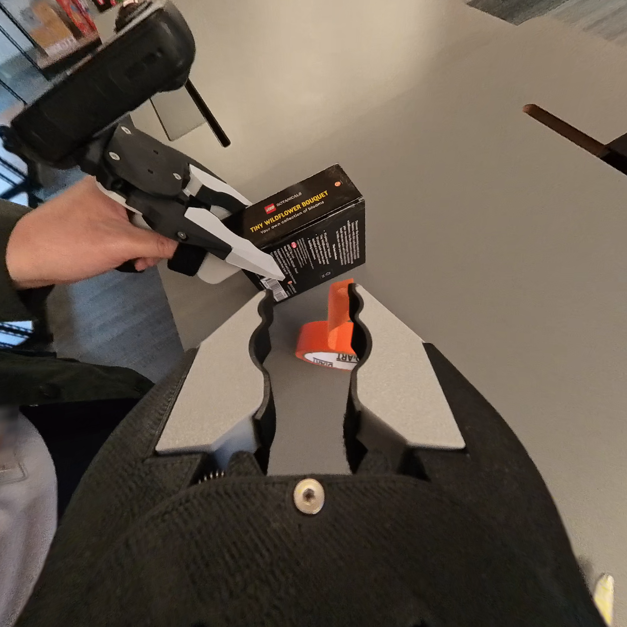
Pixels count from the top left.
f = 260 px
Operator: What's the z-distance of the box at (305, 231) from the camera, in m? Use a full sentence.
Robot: The distance between the lens and the box at (305, 231) is 0.242 m.
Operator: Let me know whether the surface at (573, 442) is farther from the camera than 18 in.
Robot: No.
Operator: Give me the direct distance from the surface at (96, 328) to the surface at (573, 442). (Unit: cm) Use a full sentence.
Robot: In the real scene, the surface at (96, 328) and the surface at (573, 442) are separated by 177.6 cm, point to point.
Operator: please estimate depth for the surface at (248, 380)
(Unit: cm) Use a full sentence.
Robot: The surface at (248, 380) appears at a camera distance of 8.0 cm.
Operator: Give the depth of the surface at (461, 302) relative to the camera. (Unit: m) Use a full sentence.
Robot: In this image, the depth of the surface at (461, 302) is roughly 0.300 m.
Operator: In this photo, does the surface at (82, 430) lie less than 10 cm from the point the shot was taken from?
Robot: No.
